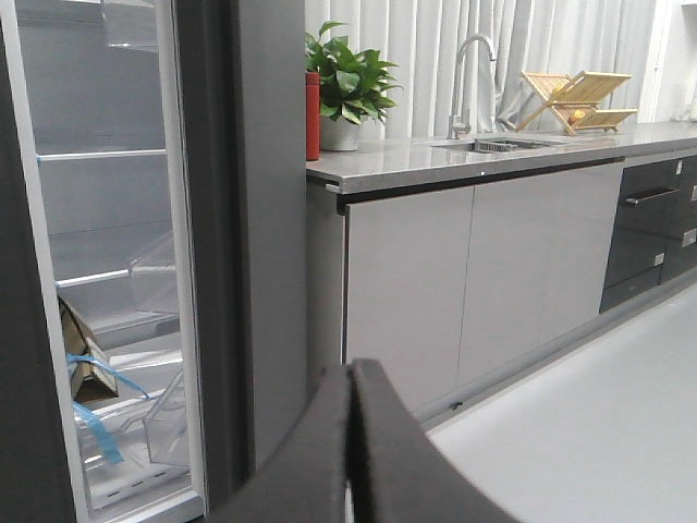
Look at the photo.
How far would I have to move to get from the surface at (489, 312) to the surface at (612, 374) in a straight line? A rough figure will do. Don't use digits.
fifty-eight centimetres

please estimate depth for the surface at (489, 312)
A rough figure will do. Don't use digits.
one hundred eighty-eight centimetres

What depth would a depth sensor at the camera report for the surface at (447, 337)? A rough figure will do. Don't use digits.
one hundred seventy-three centimetres

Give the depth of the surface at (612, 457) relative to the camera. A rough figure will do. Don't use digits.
one hundred fifty-nine centimetres

